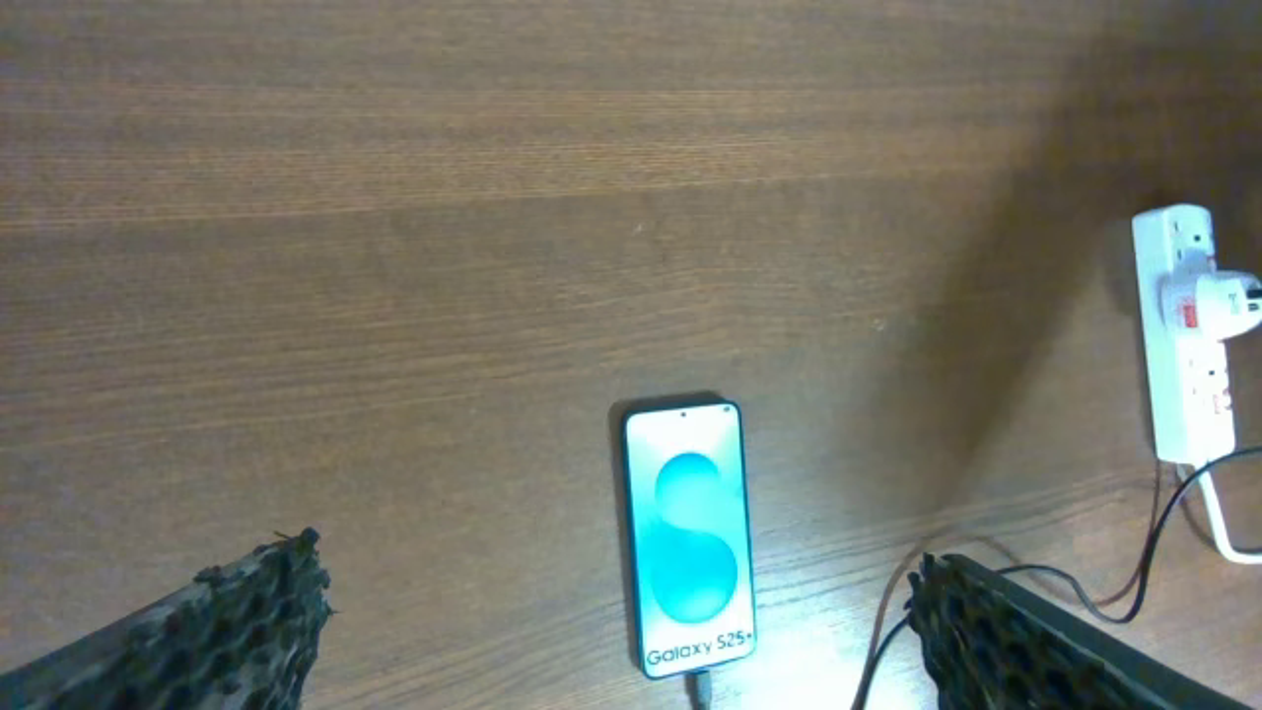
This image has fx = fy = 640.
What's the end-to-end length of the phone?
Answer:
I'd say 16 cm.
